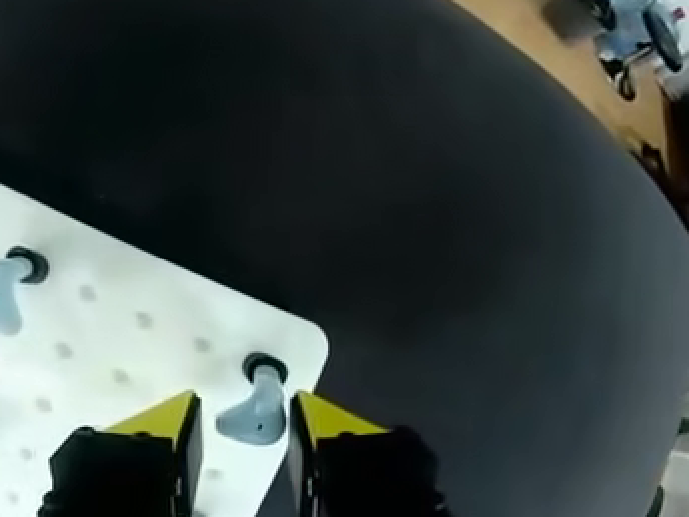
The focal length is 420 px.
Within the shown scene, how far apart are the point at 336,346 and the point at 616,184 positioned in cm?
21.1

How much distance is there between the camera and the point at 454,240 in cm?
17.0

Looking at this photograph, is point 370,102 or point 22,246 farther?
point 370,102

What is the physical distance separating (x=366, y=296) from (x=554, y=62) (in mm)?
1620

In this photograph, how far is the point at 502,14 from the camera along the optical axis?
127.7 centimetres

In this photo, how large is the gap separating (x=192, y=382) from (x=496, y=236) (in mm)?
137

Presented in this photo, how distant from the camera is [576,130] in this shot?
216 millimetres

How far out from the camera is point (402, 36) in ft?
0.57

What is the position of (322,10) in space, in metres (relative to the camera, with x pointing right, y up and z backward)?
(-0.005, 0.106, -0.159)

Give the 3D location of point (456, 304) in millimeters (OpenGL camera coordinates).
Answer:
(46, -19, -168)

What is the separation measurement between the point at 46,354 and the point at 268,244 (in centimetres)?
8.2

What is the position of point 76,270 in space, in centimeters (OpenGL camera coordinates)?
(-8.2, -0.4, -11.2)

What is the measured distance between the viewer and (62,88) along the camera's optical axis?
117 millimetres

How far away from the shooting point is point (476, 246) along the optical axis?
0.573ft

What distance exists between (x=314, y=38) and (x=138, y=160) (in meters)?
0.09

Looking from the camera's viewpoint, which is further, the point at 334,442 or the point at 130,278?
the point at 130,278

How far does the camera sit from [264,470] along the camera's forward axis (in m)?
0.13

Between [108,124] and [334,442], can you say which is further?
[108,124]

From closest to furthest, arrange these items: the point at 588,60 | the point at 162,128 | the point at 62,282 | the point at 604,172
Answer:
the point at 62,282 → the point at 162,128 → the point at 604,172 → the point at 588,60

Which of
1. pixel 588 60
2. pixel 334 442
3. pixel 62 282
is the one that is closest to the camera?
pixel 334 442

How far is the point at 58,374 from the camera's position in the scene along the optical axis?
0.11 meters

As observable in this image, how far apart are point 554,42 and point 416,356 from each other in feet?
5.60

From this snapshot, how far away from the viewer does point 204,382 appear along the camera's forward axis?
0.409 ft
